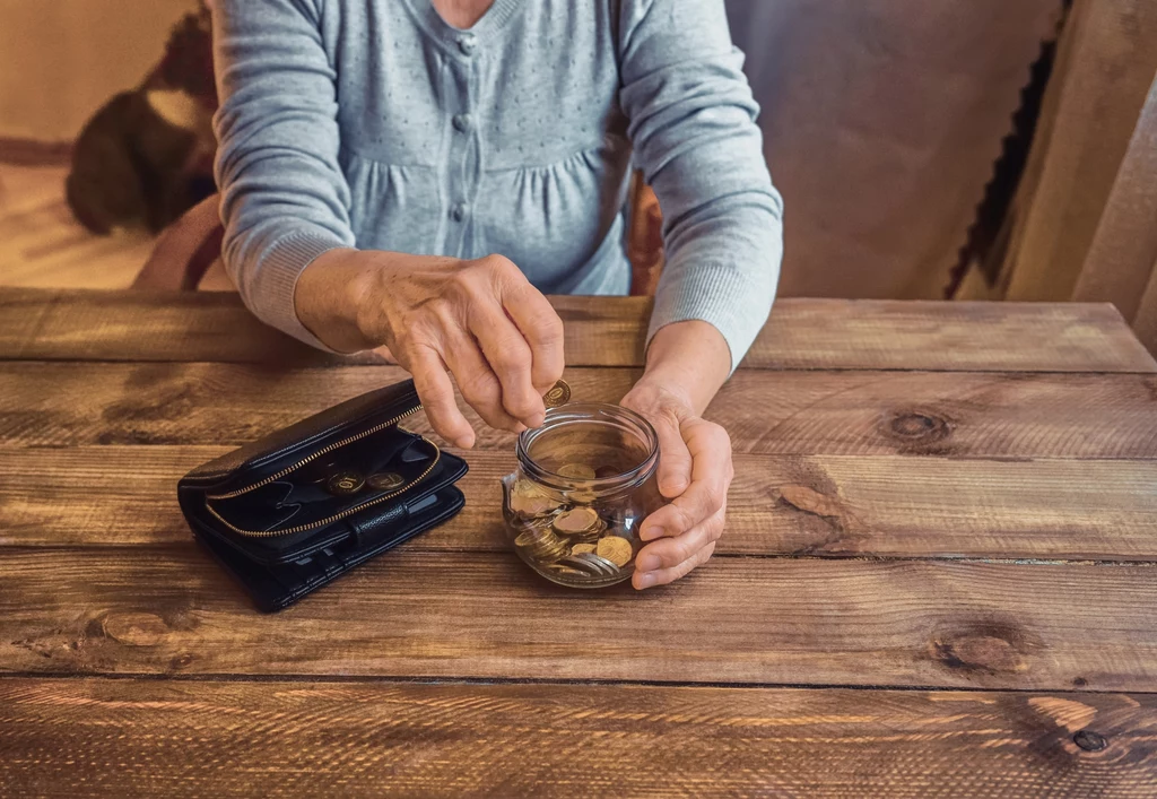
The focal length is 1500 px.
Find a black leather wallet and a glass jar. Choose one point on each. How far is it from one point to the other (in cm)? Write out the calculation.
Black leather wallet: at (321, 497), depth ≈ 89.5 cm
Glass jar: at (583, 494), depth ≈ 87.1 cm
Gap across the image ≈ 15.6 cm
Depth gap = 89.5 − 87.1 = 2.4 cm
Distance = √(gap across the image² + depth gap²) = √(15.6² + 2.4²) = 15.8 cm
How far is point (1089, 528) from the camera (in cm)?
95.2
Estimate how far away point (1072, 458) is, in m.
1.025
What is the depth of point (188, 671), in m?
0.837
